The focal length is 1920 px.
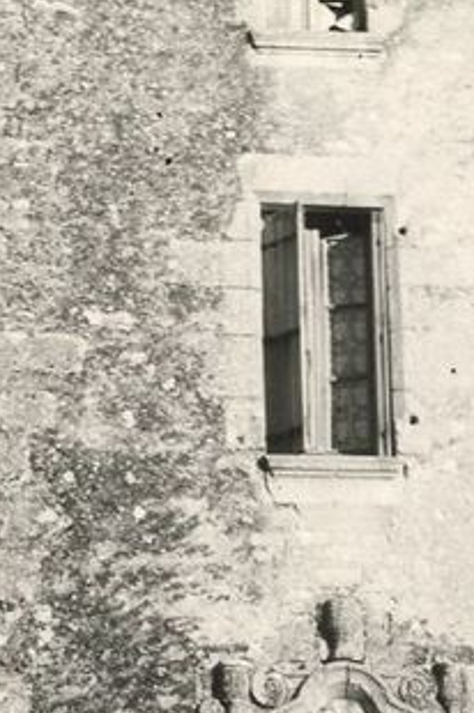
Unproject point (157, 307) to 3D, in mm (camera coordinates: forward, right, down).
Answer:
(10593, -436, -273)

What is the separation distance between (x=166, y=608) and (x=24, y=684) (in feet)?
2.72

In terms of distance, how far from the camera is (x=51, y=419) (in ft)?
34.0

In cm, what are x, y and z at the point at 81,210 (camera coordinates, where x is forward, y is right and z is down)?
(1070, -86, -81)

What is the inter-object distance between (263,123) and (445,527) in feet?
8.29

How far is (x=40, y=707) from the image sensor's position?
392 inches

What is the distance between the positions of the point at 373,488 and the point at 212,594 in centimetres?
106

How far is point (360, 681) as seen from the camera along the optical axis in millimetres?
10132

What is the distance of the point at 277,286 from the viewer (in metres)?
10.8

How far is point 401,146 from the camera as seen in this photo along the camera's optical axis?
1105 cm

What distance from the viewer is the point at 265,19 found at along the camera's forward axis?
36.9ft

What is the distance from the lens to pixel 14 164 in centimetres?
1073

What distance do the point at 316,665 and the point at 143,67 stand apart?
3.51 metres

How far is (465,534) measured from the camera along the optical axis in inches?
413

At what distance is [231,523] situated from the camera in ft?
33.8

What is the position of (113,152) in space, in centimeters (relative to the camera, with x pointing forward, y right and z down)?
(1080, -69, -114)

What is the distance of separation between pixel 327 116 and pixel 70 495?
105 inches

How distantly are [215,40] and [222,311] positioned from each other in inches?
64.4
